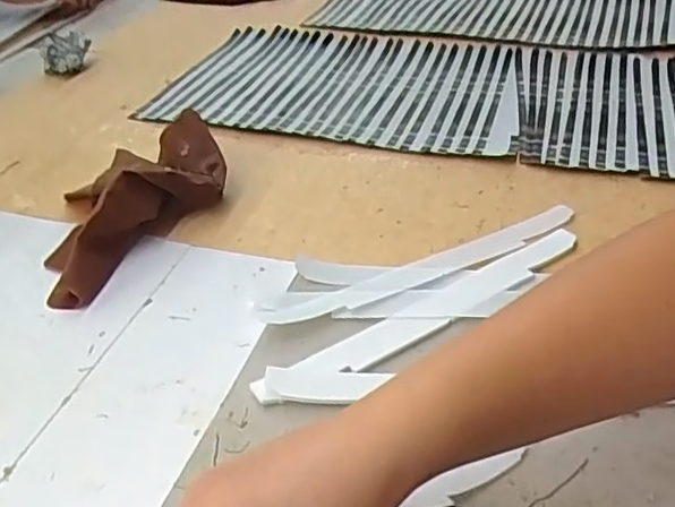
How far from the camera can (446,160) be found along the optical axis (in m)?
0.60

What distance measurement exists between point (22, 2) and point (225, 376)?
2.422ft

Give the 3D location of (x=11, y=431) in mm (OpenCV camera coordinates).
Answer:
(-182, 100, 381)

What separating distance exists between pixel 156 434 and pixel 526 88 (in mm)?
528

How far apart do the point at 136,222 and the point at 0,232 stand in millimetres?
120

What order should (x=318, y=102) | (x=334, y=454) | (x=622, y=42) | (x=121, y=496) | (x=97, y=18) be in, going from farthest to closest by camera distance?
(x=97, y=18) → (x=622, y=42) → (x=318, y=102) → (x=121, y=496) → (x=334, y=454)

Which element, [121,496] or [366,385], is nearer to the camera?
[121,496]

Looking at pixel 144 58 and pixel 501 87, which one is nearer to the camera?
pixel 501 87

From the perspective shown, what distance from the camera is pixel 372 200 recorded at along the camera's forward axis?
0.56 metres

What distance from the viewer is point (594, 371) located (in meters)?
0.28

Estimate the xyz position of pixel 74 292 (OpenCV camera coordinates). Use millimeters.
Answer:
(-179, 27, 463)

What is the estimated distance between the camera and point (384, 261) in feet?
1.64

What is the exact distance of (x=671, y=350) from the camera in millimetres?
284

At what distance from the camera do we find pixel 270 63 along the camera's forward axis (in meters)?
0.81

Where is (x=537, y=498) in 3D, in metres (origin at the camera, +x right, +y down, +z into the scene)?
(0.098, 0.120, 0.334)

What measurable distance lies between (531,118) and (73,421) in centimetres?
49.6

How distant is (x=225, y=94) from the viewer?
74.2 centimetres

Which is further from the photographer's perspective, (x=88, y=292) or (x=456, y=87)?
(x=456, y=87)

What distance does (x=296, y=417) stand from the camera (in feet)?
1.27

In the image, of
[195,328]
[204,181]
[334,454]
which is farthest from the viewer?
[204,181]

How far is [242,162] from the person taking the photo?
2.005 feet

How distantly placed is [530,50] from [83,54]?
514 mm

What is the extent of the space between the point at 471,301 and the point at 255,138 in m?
0.30
